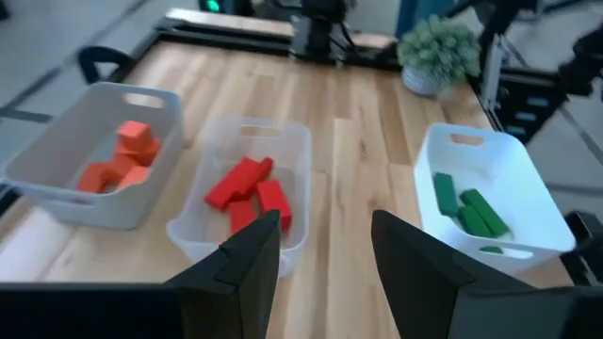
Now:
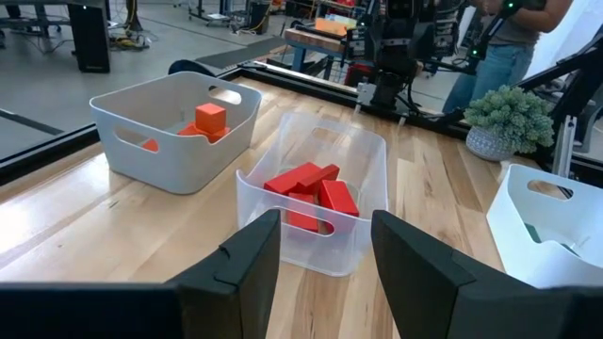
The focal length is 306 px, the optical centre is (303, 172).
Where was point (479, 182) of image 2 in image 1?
[411, 127]
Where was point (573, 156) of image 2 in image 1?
[503, 72]
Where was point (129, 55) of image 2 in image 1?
out of view
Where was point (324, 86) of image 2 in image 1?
[253, 34]
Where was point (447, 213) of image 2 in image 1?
[378, 177]
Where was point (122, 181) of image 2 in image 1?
[68, 230]
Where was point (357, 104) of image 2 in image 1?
[291, 54]
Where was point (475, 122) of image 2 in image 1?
[407, 63]
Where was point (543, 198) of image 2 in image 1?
[458, 147]
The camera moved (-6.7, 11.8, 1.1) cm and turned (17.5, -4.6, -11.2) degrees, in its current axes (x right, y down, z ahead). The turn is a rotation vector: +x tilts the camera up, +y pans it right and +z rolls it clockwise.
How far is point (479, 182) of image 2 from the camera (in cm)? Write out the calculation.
Same point in image 1: (411, 127)
Lens distortion: small
With the camera's turn undone = (411, 127) rotated by (-17.5, 4.6, 11.2) degrees = (439, 246)
Disparity in y = 246 - 182 = 64 px
Pixels from centre = 246 - 172 = 74 px
Depth = (focal length * move down - pixels from centre * move ahead) / disparity = (306 * 11.8 - 74 * 1.1) / 64 = (3610.8 - 81.4) / 64 = 3529.4 / 64 = 55.1 cm
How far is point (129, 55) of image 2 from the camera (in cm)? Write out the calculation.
Same point in image 1: out of view, so can't triangulate
Estimated depth ≈ 326.7 cm
